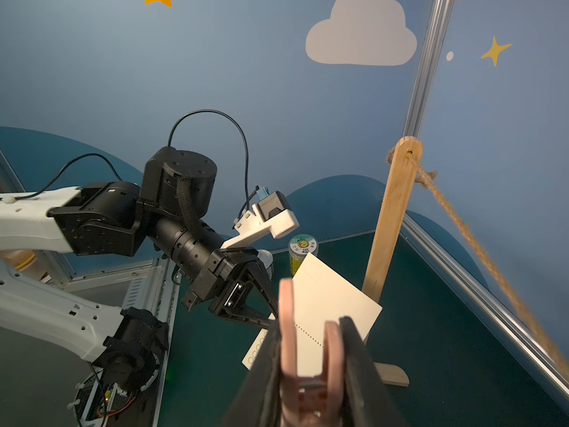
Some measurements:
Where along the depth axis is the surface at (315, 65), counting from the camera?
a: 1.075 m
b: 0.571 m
b
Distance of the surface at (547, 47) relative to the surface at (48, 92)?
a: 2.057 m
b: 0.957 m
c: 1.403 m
b
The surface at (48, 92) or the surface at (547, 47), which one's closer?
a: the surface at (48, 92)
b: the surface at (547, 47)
b
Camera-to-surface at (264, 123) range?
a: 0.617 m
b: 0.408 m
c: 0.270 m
a
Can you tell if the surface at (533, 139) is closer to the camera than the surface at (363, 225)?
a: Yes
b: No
a
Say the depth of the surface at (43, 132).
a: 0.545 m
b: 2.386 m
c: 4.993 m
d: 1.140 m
a
